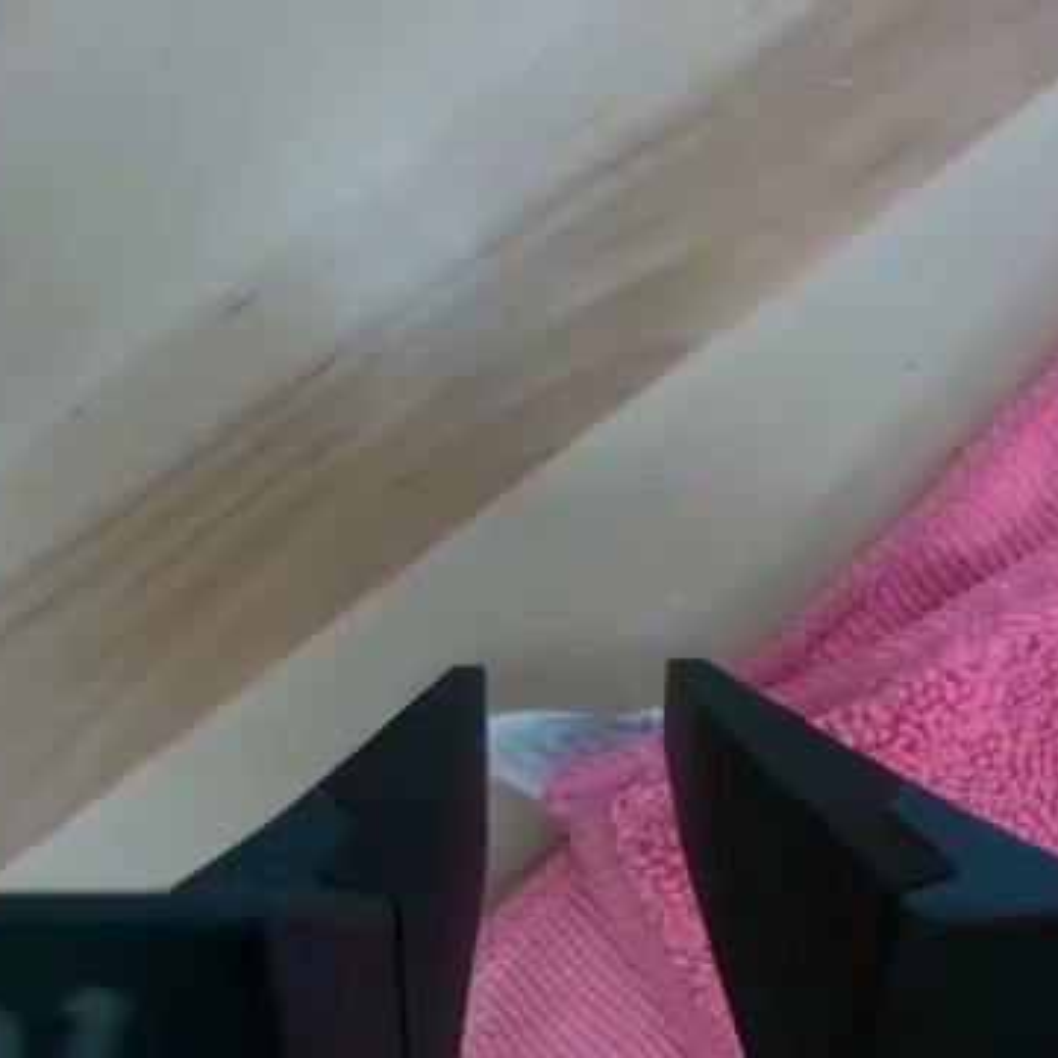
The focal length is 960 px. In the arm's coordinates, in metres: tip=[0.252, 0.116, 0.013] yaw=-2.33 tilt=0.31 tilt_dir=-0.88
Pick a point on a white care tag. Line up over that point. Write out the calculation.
White care tag: at (539, 739)
Where the gripper would land: (553, 671)
Error right in the picture ≈ -0.002 m
Error up in the picture ≈ -0.008 m
Picture right, in the arm's axes = (cos(yaw), sin(yaw)) = (cos(-2.33), sin(-2.33)) = (-0.688, -0.725)
Picture up, in the arm's axes = (-sin(yaw), cos(yaw)) = (0.725, -0.688)
Move = error right * picture right + error up * picture up = -0.002 * (-0.688, -0.725) + (-0.008) * (0.725, -0.688) = (-0.004, 0.007) m
Target = tip + move = (0.252, 0.116) + (-0.004, 0.007) = (0.248, 0.123) m
Distance to move = sqrt((-0.004)^2 + 0.007^2) = 0.008 m
Lined up before moving (within 0.02 m)? 0.008 < 0.02, so yes
